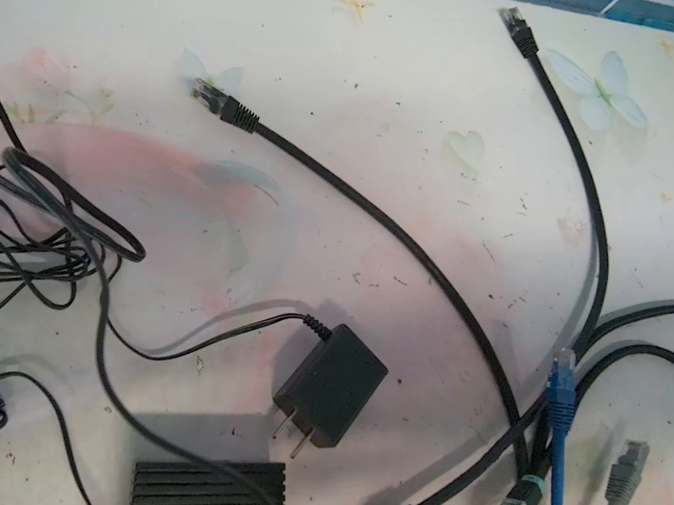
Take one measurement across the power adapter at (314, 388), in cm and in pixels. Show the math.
Physical size ≈ 3.7 cm
Edges: (294, 371), (353, 419)
Size in the image = √((353 - 294)² + (419 - 371)²) = 76 px
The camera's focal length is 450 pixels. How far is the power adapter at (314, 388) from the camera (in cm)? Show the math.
Depth = focal length · physical size / size in the image = 450 · 3.7 / 76 = 21.9 cm
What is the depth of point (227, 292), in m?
0.252
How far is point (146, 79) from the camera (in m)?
0.277
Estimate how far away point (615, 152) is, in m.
0.402
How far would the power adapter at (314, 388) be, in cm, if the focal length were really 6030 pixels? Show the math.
Depth = focal length · physical size / size in the image = 6030 · 3.7 / 76 = 293.6 cm
